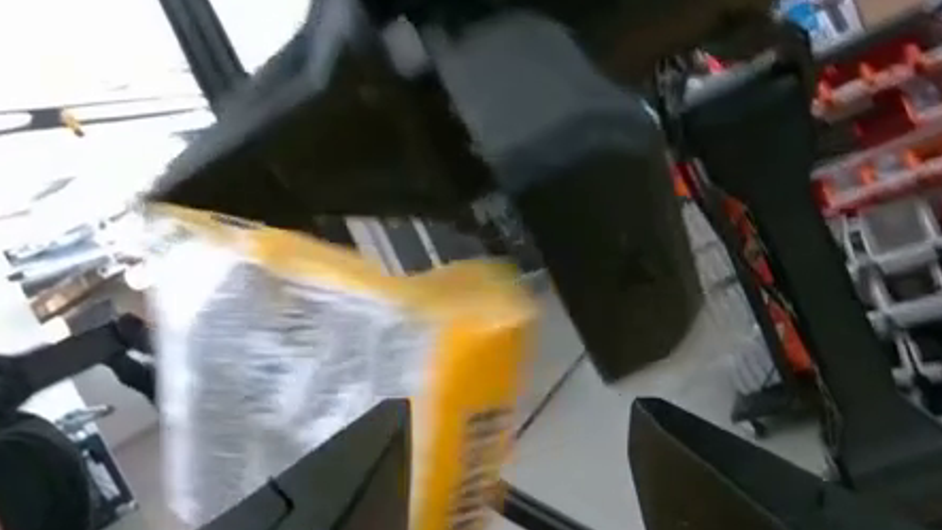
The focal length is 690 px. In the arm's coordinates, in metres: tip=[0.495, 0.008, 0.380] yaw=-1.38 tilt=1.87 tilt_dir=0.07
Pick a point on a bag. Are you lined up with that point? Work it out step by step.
Bag: at (334, 379)
Where the gripper would land if lowered vertically: (518, 423)
Gap right in the image ≈ -0.029 m
Gap up in the image ≈ 0.022 m
Image right, in the arm's axes = (cos(yaw), sin(yaw)) = (cos(-1.38), sin(-1.38)) = (0.190, -0.982)
Image up, in the arm's axes = (-sin(yaw), cos(yaw)) = (0.982, 0.190)
Move = gap right · image right + gap up · image up = -0.029 · (0.190, -0.982) + 0.022 · (0.982, 0.190) = (0.016, 0.033) m
Goal = tip + move = (0.495, 0.008) + (0.016, 0.033) = (0.511, 0.041) m
Length of the move = √(0.016² + 0.033²) = 0.037 m
Lined up (within 0.02 m)? 0.037 ≥ 0.02, so no
